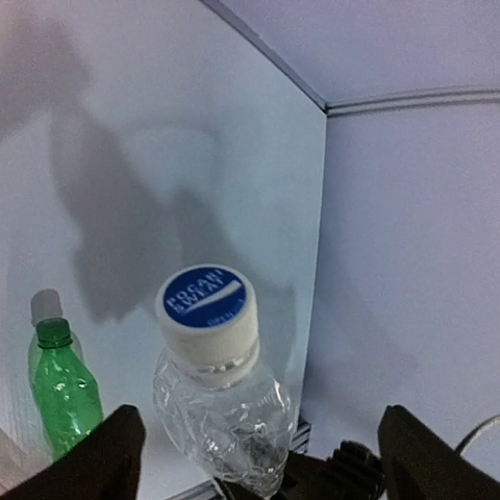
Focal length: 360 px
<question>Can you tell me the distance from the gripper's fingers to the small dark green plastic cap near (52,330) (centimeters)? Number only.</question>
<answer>23.5</answer>
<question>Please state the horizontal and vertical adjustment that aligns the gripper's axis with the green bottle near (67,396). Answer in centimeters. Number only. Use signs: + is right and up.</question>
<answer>-16.3, -13.4</answer>
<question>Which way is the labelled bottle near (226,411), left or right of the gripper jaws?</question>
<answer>left</answer>
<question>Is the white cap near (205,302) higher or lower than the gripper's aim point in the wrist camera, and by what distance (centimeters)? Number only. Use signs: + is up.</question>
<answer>3.3</answer>
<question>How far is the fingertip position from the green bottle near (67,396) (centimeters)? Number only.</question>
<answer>23.9</answer>
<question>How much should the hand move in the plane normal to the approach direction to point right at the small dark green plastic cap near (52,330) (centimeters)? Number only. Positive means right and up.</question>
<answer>-17.2, -8.3</answer>
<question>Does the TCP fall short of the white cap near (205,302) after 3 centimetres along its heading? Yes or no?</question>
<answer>no</answer>
